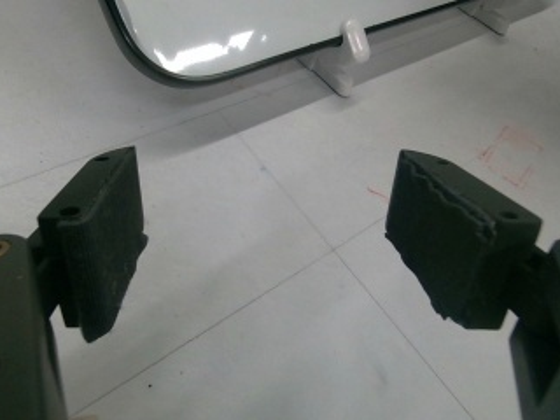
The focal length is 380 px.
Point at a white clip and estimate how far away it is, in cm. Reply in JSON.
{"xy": [329, 62], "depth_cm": 21.0}
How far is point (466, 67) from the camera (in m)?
0.26
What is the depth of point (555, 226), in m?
0.19
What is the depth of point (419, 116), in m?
0.22
